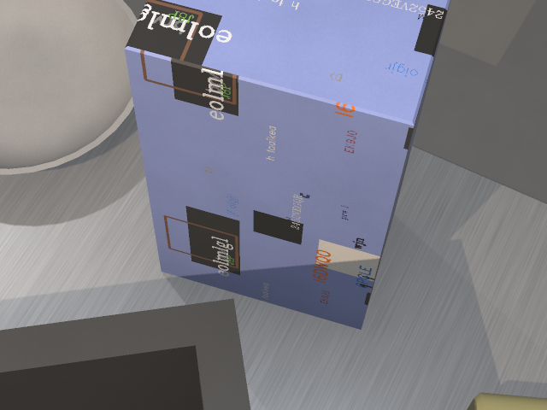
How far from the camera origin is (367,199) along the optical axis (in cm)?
35.6

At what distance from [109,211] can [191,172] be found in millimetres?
112

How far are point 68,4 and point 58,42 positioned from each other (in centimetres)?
1.9

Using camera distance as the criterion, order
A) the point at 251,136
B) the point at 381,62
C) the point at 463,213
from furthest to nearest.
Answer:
1. the point at 463,213
2. the point at 251,136
3. the point at 381,62

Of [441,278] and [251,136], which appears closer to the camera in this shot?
[251,136]

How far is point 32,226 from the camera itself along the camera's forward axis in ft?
1.555

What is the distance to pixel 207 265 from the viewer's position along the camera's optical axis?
1.454ft

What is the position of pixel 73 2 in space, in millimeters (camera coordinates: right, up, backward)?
(-98, 100, -519)

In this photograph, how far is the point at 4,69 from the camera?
0.510 metres

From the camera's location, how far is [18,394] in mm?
279

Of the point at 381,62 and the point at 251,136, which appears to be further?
the point at 251,136

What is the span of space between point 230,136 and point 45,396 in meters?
0.109

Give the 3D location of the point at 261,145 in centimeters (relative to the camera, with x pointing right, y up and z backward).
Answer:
(-0.4, 2.0, -34.7)

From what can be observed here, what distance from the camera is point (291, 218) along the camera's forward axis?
38.4cm

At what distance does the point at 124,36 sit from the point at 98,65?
1.9cm

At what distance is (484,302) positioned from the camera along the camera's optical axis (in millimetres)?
461

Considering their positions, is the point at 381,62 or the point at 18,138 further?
the point at 18,138

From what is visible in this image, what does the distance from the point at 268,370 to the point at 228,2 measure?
6.90 inches

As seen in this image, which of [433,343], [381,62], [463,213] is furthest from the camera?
[463,213]

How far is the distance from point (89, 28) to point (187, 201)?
158mm

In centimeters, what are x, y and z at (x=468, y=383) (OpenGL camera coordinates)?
(8.2, -7.5, -44.3)

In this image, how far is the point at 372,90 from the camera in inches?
12.45

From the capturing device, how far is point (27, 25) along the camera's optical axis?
1.711ft
